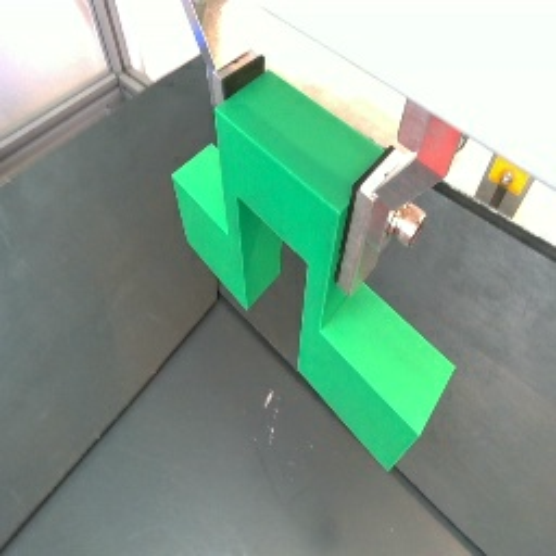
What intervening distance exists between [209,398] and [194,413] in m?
0.021

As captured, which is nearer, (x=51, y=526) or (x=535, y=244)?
(x=535, y=244)

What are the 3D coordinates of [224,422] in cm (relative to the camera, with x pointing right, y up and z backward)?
(-5.2, -11.8, -37.8)

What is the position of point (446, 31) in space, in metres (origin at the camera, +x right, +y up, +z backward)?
(0.033, 0.035, -0.063)

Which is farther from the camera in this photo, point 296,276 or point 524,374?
point 296,276

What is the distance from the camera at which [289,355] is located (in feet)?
1.311

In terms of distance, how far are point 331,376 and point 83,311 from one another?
29.4 centimetres

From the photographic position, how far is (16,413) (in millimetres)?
322

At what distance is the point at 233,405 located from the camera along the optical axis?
0.387m

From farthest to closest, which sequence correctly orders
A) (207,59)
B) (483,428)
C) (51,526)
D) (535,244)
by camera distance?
(51,526) > (483,428) > (535,244) > (207,59)

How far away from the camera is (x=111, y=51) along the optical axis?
746 millimetres

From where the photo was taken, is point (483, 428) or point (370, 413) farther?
point (483, 428)

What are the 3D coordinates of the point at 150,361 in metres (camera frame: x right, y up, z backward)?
(-0.141, -0.071, -0.397)

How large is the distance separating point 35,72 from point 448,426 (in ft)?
2.761

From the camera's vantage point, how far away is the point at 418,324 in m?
0.335

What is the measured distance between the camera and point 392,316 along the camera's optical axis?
0.535 ft

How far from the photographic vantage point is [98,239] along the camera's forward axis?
1.196 feet

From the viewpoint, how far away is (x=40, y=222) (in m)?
0.333

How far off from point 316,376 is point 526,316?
21.8 cm

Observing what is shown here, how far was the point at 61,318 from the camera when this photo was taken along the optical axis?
34.5 cm

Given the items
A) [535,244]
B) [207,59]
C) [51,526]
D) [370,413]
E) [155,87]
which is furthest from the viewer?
[155,87]

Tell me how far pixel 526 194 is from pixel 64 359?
18.65 inches

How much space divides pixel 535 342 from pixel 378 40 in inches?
11.88
